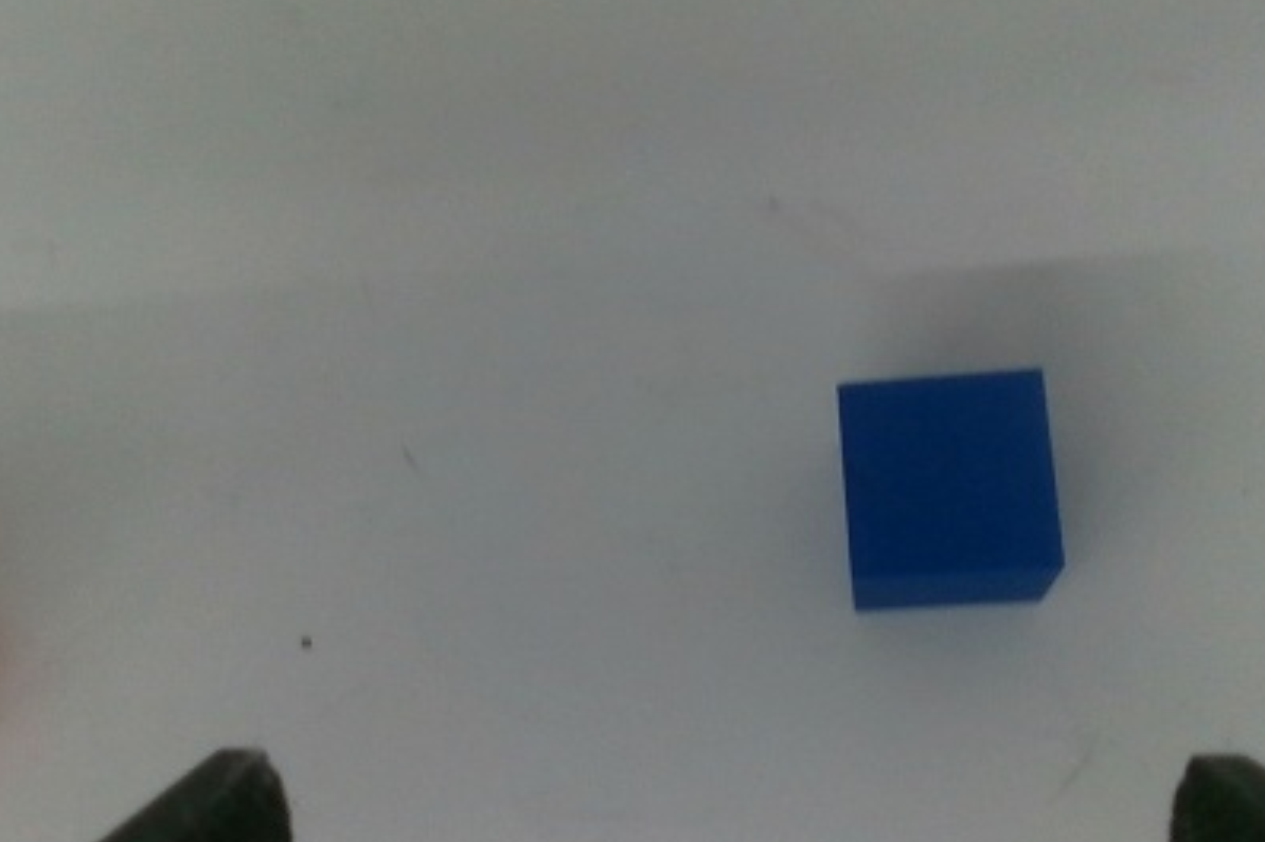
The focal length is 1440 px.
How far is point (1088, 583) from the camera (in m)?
0.372
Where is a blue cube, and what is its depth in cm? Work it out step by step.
Position in the image: (945, 436)
Endpoints: (848, 499), (1054, 483)
Apparent size = √((1054 − 848)² + (499 − 483)²) = 207 px
Physical size ≈ 4.8 cm
Distance from the camera = focal length × physical size / apparent size = 1440 × 4.8 / 207 = 33.4 cm
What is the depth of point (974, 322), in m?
0.397
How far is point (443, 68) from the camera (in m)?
0.446
